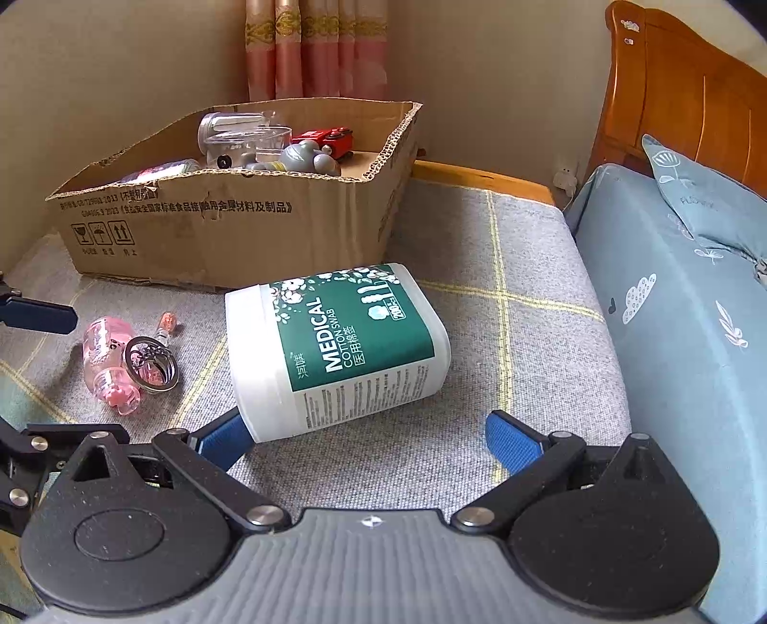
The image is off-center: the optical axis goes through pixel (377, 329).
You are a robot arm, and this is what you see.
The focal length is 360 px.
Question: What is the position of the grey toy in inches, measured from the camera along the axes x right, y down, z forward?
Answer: (-1.8, -4.6, 8.7)

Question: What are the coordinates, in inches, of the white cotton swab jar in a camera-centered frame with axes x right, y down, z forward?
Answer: (-0.6, 0.3, 4.9)

